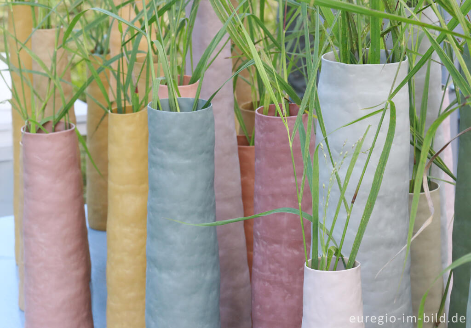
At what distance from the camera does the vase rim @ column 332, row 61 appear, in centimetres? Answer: around 99.9 centimetres
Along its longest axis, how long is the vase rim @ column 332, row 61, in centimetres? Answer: around 10.0 centimetres
